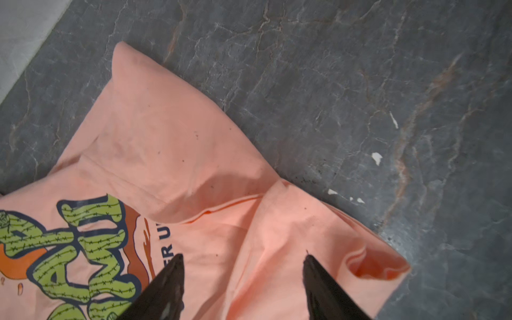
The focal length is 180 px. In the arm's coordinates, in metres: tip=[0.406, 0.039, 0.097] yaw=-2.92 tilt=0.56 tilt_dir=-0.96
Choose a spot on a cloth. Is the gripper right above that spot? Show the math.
Cloth: at (160, 183)
Going straight down, the gripper lands at: (259, 225)
Error right in the picture ≈ -0.110 m
Error up in the picture ≈ 0.032 m
Picture right, in the arm's axes = (cos(yaw), sin(yaw)) = (cos(-2.92), sin(-2.92)) = (-0.976, -0.220)
Picture up, in the arm's axes = (-sin(yaw), cos(yaw)) = (0.220, -0.976)
Move = error right × picture right + error up × picture up = -0.110 × (-0.976, -0.220) + 0.032 × (0.220, -0.976) = (0.114, -0.007) m
New position = tip + move = (0.406, 0.039) + (0.114, -0.007) = (0.520, 0.032) m
Length of the move = √(0.114² + (-0.007)²) = 0.114 m
Lined up (within 0.02 m)? 0.114 ≥ 0.02, so no
